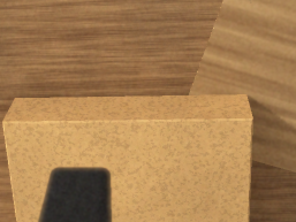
At what distance from the camera does the surface at (28, 139) appear (centimeters)?
28.2 cm.
At what distance from the camera does the box located at (153, 194) appear (centimeters)?
29.4 cm.
At what distance from the camera does the surface at (225, 210) appear (centimeters)?
29.7 cm.
At what distance from the camera does the surface at (131, 202) appear (centimeters)?
29.7 cm.
At what distance from the camera does the surface at (213, 114) appear (centimeters)?
27.9 cm.
At what distance from the camera does the surface at (111, 73) appear (centimeters)?
29.5 cm.
Estimate the distance from the camera to the surface at (118, 109). I need it in centimeters.
28.6 cm.
